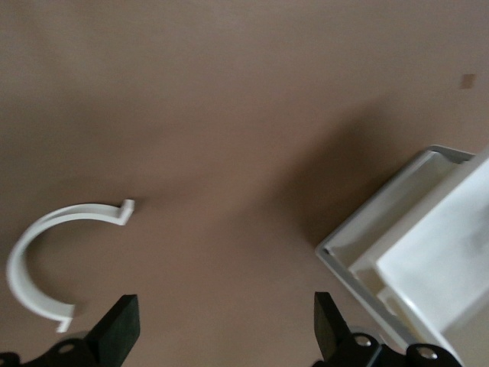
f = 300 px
From the end effector fingertips to the white curved strip it is 0.32 meters.
